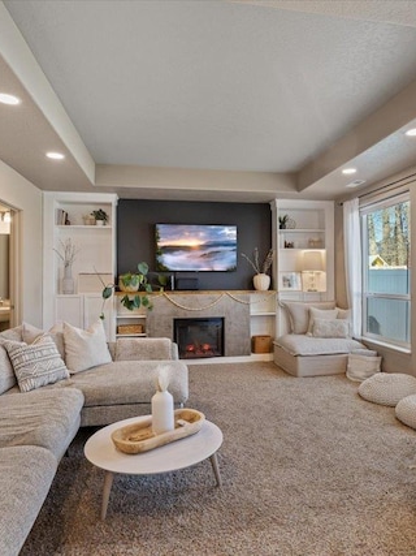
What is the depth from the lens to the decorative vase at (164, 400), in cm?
206.4
